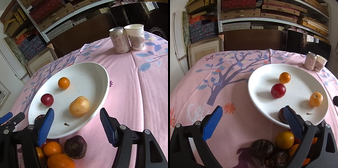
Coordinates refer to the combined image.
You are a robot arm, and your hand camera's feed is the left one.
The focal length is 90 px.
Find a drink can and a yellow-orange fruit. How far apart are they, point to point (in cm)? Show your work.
Drink can: at (119, 40), depth ≈ 24.7 cm
Yellow-orange fruit: at (79, 108), depth ≈ 15.9 cm
Difference in the image plane ≈ 23.7 cm
Depth difference = 24.7 − 15.9 = 8.8 cm
Distance = √(difference in the image plane² + depth difference²) = √(23.7² + 8.8²) = 25.3 cm
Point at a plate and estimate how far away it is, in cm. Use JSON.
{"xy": [88, 77], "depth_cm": 26.6}
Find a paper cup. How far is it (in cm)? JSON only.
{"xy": [136, 37], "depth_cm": 20.4}
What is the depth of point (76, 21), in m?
0.945
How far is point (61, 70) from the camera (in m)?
0.335
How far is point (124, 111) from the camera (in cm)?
14.6
